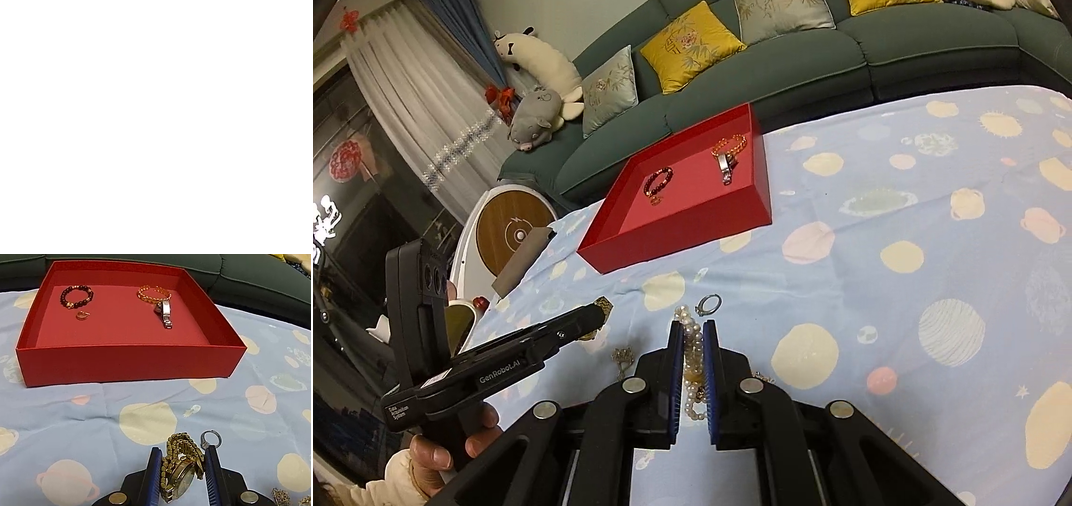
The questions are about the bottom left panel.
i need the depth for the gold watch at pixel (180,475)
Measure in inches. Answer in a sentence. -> In camera coordinates, the gold watch at pixel (180,475) has a depth of 4.4 in.
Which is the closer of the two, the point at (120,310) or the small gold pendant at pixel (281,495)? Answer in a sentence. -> The nearer to the camera, of the point at (120,310) and the small gold pendant at pixel (281,495), is the small gold pendant at pixel (281,495).
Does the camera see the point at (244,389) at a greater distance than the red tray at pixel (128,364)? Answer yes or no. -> Yes.
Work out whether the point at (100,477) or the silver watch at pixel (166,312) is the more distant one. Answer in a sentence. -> Comparing the silver watch at pixel (166,312) and the point at (100,477), the more distant object is the silver watch at pixel (166,312).
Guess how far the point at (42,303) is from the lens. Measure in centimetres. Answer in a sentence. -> From where the picture was taken, the point at (42,303) is about 27.4 cm away.
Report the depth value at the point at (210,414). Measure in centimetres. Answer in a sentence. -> From where the picture was taken, the point at (210,414) is about 23.1 cm away.
